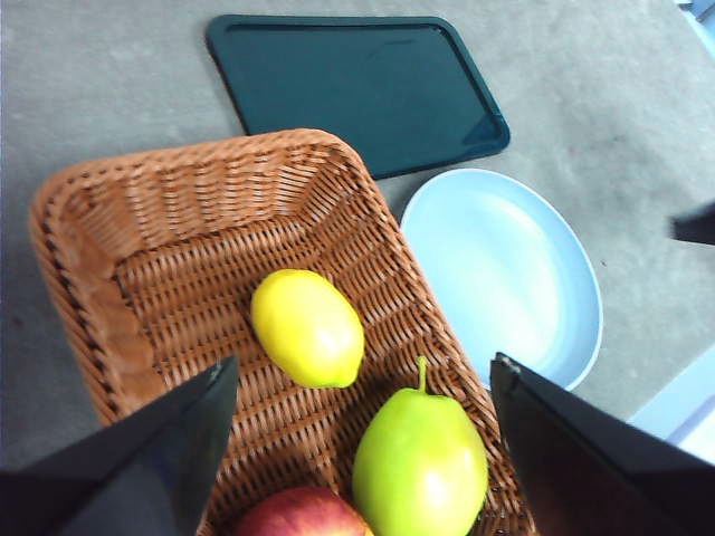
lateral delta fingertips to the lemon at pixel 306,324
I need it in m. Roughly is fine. left by 0.03
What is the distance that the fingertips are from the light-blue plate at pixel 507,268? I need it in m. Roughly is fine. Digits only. 0.34
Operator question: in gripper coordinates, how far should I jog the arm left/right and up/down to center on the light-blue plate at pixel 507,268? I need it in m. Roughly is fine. right by 0.13 / down by 0.09
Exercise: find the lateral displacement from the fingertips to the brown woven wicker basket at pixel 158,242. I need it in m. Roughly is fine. left by 0.13
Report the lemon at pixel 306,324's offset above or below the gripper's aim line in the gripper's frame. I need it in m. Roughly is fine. down by 0.06
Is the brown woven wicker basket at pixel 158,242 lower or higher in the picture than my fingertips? Higher
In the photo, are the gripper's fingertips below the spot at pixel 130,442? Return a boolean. False
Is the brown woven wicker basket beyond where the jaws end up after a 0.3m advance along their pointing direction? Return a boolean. False
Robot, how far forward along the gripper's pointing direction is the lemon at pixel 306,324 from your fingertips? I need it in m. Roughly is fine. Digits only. 0.14
